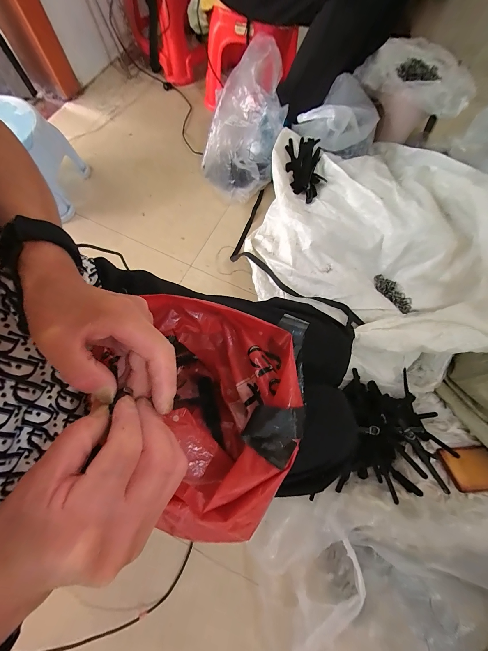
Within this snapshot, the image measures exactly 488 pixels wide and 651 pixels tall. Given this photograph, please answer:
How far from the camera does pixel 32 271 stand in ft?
0.606

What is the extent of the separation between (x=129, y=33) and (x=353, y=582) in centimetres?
178.9

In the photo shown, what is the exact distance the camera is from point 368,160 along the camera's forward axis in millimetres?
709

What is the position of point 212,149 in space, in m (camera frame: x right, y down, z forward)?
(-0.095, -0.537, 0.800)

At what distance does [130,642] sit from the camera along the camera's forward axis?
0.511m

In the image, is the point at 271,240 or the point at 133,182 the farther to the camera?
the point at 133,182

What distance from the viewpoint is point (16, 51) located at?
875mm

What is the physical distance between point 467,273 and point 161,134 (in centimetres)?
105.6

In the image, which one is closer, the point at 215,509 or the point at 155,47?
the point at 215,509

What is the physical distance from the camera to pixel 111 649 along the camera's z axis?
1.659 feet

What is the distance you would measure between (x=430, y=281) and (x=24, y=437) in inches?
30.14

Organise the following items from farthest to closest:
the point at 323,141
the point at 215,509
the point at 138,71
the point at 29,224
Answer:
the point at 138,71 → the point at 323,141 → the point at 215,509 → the point at 29,224

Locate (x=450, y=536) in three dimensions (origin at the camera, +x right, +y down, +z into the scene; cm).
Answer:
(34.8, 35.7, 44.2)

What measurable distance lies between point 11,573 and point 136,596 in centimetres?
61.1

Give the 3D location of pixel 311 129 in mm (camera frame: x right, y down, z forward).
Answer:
(200, -579, 774)

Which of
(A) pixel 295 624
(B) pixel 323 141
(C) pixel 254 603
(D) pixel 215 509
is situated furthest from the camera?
(B) pixel 323 141

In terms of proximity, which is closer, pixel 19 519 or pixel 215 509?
pixel 19 519

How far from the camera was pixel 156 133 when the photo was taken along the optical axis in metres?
0.959

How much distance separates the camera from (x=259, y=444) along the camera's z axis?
234mm

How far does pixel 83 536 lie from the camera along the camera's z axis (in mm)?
109

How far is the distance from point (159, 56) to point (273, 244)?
3.199 ft

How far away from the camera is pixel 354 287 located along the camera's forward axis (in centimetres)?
59.6

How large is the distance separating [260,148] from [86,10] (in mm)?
805
